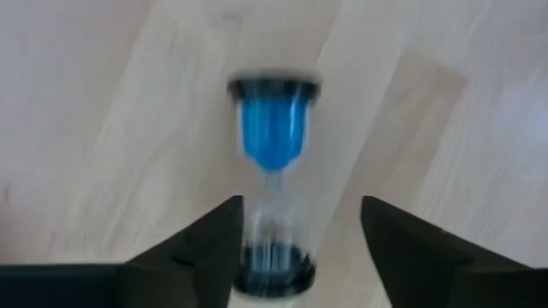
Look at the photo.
[request] Report the point-to-point distance between point column 108, row 275 and point column 391, row 249. Answer in cm.
[reply] 7.5
[request] Please compute the straight-line distance between point column 457, row 48 and point column 63, row 107. Answer in cm.
[reply] 22.6
[request] What is the distance between the camera and point column 92, row 194 (cm)?
[reply] 14.9
[request] Depth reading at point column 423, row 279 (cm)?
[reply] 6.9
